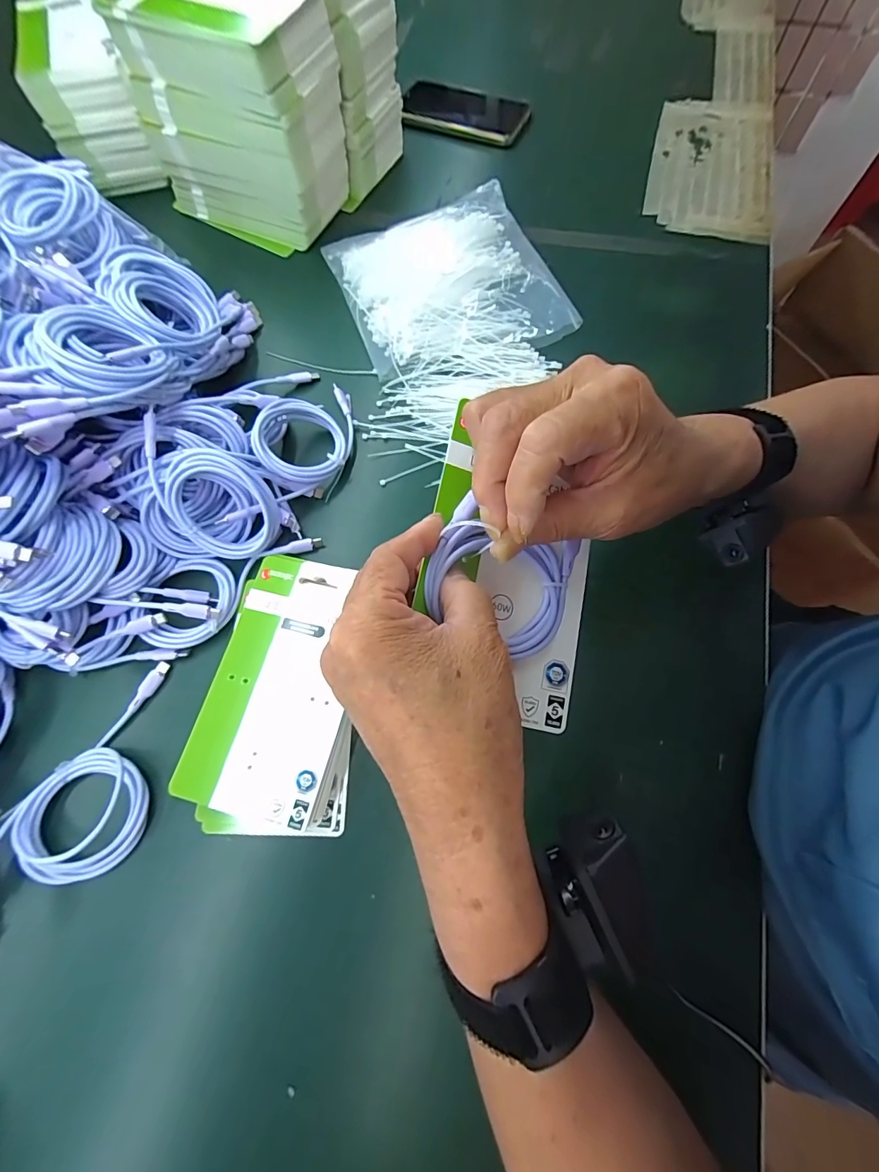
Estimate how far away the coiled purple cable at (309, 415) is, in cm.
39.1
